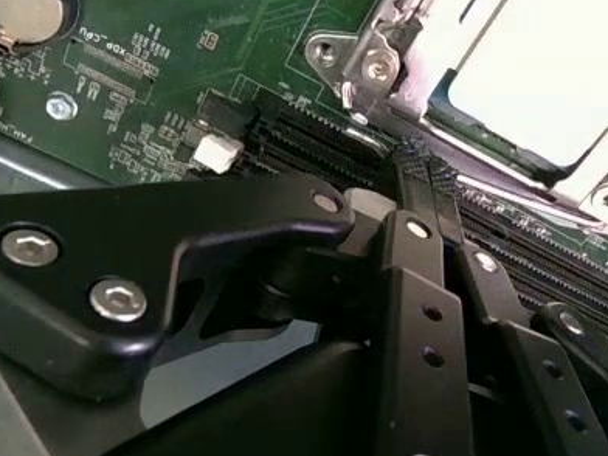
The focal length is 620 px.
Find out if the spot at (551, 193) is farther than 0.076 meters from the camera yes
Find out if the spot at (464, 422) is farther than 0.033 meters from the camera yes
Find out if the spot at (328, 174) is farther than 0.09 meters from the camera yes
Find out if the spot at (177, 259) is farther than 0.066 meters from the camera yes
